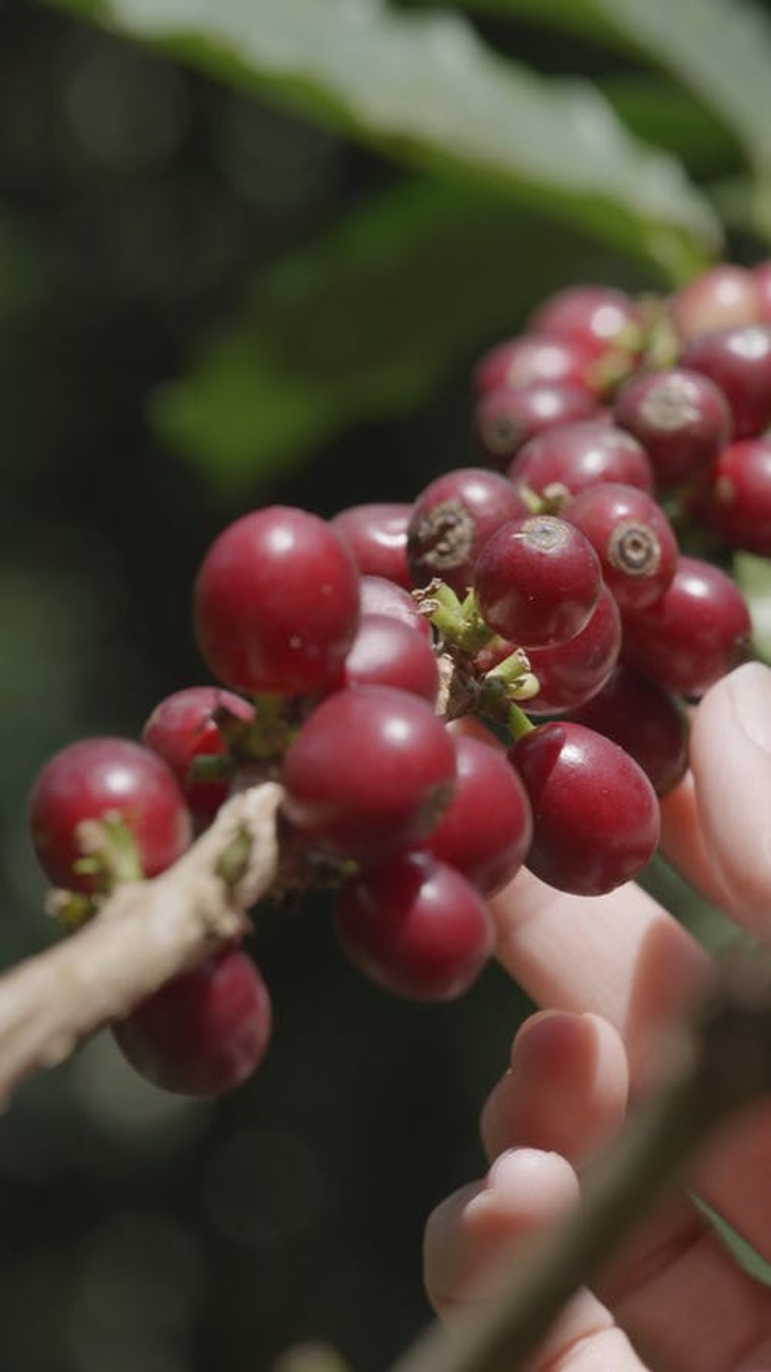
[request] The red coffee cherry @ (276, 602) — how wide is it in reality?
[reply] about 1.4 cm
